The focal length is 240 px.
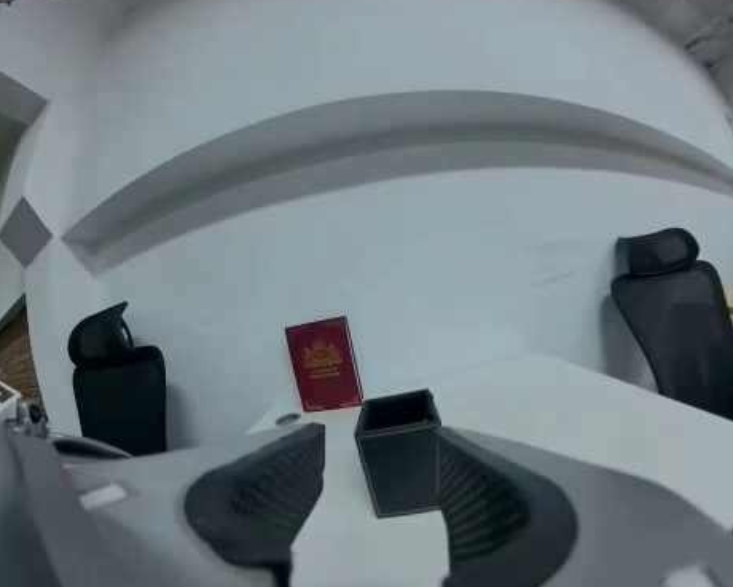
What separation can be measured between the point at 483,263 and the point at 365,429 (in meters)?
0.565

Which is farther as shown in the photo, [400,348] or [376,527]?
[400,348]

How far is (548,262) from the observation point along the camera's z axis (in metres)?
0.626

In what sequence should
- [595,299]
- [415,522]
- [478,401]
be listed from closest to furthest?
[415,522] → [478,401] → [595,299]

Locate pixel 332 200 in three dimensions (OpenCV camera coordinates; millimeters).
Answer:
(-96, -261, 650)

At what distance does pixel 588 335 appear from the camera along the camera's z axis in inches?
24.09

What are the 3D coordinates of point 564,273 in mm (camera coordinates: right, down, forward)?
(623, -70, 623)

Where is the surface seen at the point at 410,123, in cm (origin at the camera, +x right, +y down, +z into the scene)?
(12.2, -49.7, 61.8)

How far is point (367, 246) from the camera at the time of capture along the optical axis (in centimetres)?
64.2

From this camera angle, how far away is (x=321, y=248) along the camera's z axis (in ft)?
2.119

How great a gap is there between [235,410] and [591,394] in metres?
0.889

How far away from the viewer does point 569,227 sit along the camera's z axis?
0.628 metres

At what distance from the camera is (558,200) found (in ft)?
2.075

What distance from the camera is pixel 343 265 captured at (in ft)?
2.107

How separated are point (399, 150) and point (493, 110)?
313 millimetres

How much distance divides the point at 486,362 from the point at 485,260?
0.291m

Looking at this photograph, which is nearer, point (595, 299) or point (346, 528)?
point (346, 528)

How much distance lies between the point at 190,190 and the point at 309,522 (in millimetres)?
909

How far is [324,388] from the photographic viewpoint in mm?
561

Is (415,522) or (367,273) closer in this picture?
(415,522)

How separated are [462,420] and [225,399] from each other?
0.665 m

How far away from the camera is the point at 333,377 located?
0.559 meters

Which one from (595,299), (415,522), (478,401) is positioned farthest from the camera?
(595,299)
